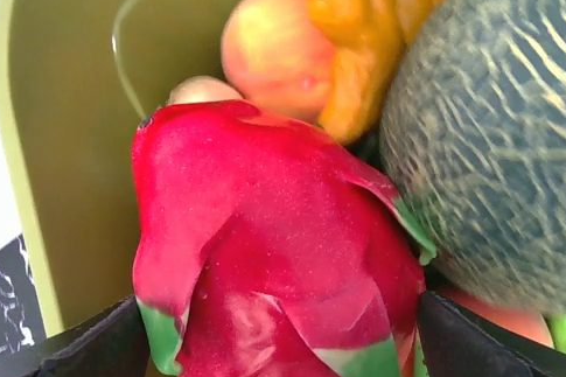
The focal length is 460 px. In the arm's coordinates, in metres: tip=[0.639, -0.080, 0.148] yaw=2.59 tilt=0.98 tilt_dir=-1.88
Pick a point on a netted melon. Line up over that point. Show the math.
Netted melon: at (521, 133)
Where the gripper would land: (285, 303)
Error right in the image ≈ 0.069 m
Error up in the image ≈ 0.044 m
Image right, in the arm's axes = (cos(yaw), sin(yaw)) = (cos(2.59), sin(2.59)) = (-0.852, 0.524)
Image up, in the arm's axes = (-sin(yaw), cos(yaw)) = (-0.524, -0.852)
Move = error right × image right + error up × image up = 0.069 × (-0.852, 0.524) + 0.044 × (-0.524, -0.852) = (-0.082, -0.001) m
Goal = tip + move = (0.639, -0.080) + (-0.082, -0.001) = (0.557, -0.081) m
Length of the move = √((-0.082)² + (-0.001)²) = 0.082 m
Already lined up (within 0.02 m)? 0.082 ≥ 0.02, so no
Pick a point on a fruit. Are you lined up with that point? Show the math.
Fruit: at (284, 69)
Where the gripper would land: (285, 303)
Error right in the image ≈ -0.009 m
Error up in the image ≈ 0.091 m
Image right, in the arm's axes = (cos(yaw), sin(yaw)) = (cos(2.59), sin(2.59)) = (-0.852, 0.524)
Image up, in the arm's axes = (-sin(yaw), cos(yaw)) = (-0.524, -0.852)
Move = error right × image right + error up × image up = -0.009 × (-0.852, 0.524) + 0.091 × (-0.524, -0.852) = (-0.040, -0.082) m
Goal = tip + move = (0.639, -0.080) + (-0.040, -0.082) = (0.599, -0.162) m
Length of the move = √((-0.040)² + (-0.082)²) = 0.091 m
Lined up (within 0.02 m)? 0.091 ≥ 0.02, so no
